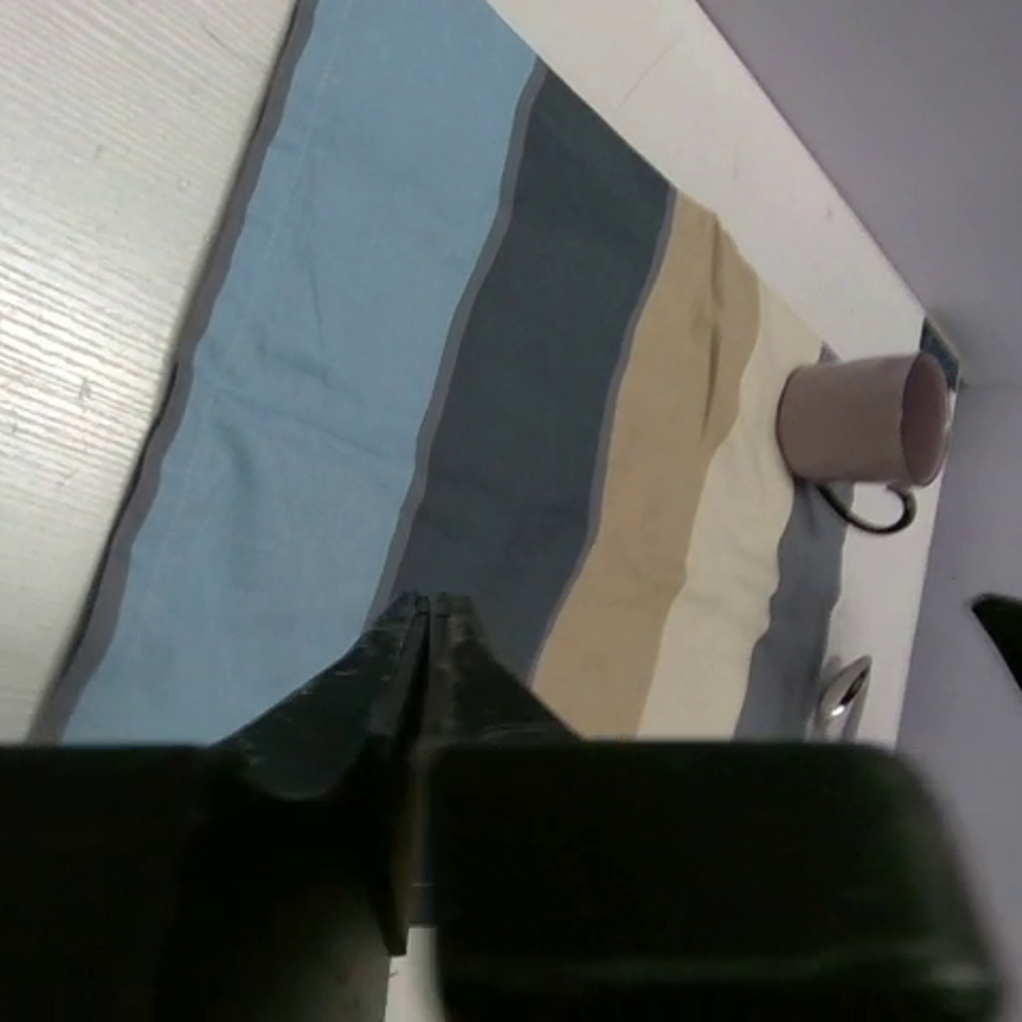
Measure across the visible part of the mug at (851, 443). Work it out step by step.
True size: about 11.4 cm
Endpoints: (780, 443), (946, 443)
Apparent size = 946 - 780 = 166 px
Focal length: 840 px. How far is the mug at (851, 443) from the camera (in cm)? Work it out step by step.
Distance = focal length * true size / apparent size = 840 * 11.4 / 166 = 57.7 cm
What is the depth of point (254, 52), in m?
0.312
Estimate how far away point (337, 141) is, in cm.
33.2
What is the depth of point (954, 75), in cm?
49.8
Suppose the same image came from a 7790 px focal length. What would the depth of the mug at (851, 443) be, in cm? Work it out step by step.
Distance = focal length * true size / apparent size = 7790 * 11.4 / 166 = 535.0 cm
